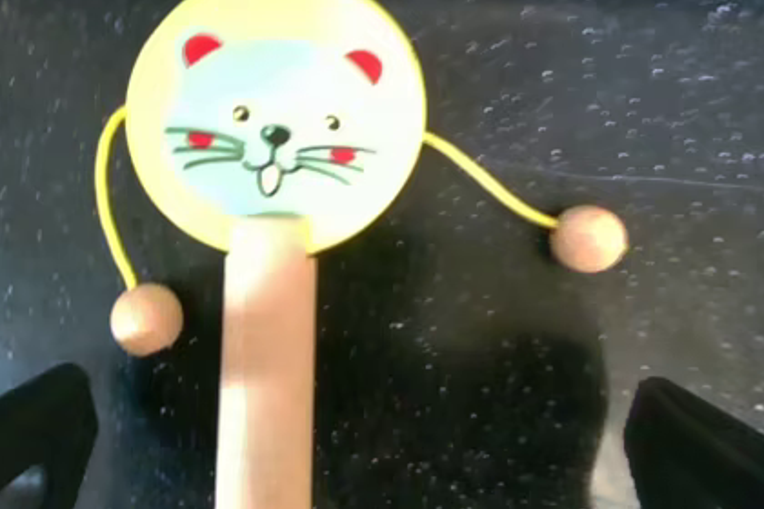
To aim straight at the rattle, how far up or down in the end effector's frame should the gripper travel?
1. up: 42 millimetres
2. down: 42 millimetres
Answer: 1. up: 42 millimetres
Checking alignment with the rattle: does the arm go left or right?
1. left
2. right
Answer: 1. left
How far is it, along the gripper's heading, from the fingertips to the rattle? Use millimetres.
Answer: 15 millimetres
